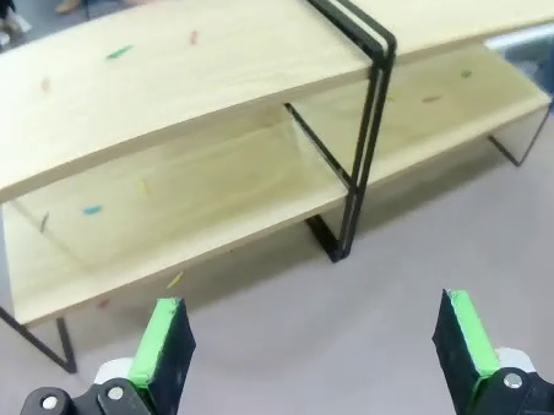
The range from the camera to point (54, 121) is 12.5 inches.
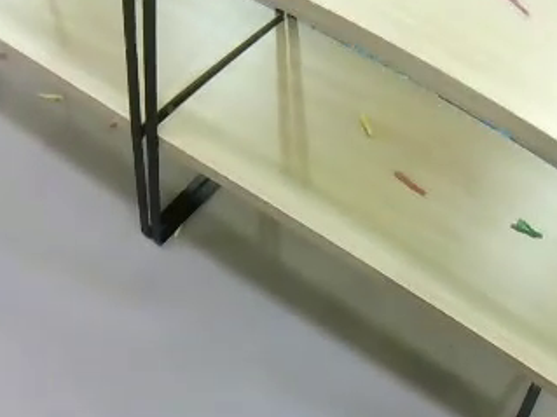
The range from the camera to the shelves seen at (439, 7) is 13.2 inches.
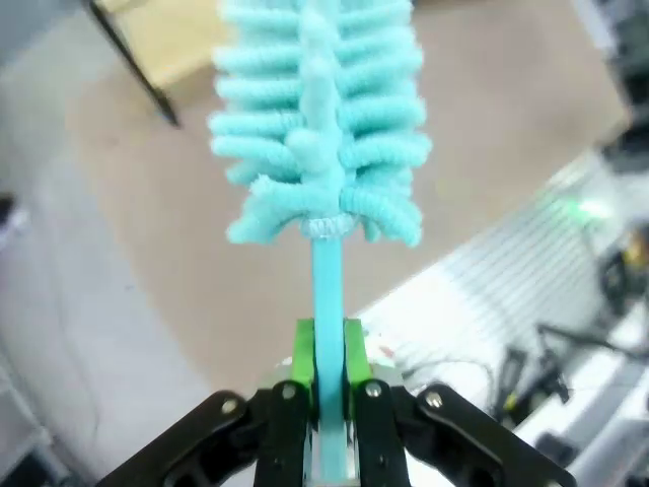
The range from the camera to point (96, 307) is 49.0 inches.
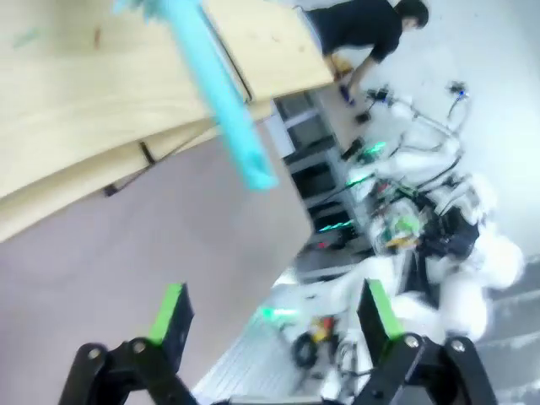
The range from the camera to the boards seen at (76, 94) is 7.0 inches.
